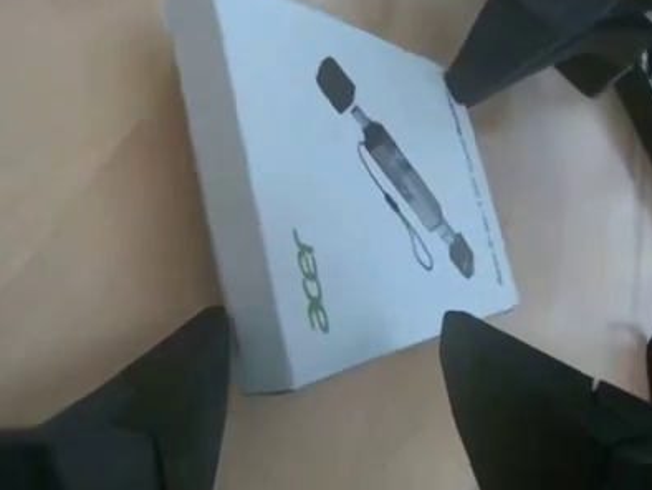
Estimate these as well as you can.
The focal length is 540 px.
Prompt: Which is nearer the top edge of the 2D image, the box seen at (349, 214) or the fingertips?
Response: The box seen at (349, 214) is nearer the top of the 2D image than the fingertips.

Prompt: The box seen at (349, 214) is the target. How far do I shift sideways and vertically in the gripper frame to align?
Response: Shift 0.3 centimetres right and 2.4 centimetres up.

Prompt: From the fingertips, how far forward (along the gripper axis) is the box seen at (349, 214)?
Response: Estimated 1.6 centimetres.

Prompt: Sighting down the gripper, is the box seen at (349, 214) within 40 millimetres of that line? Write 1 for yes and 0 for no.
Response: 1

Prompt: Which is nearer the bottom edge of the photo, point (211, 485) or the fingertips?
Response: Point (211, 485) is nearer the bottom of the photo than the fingertips.

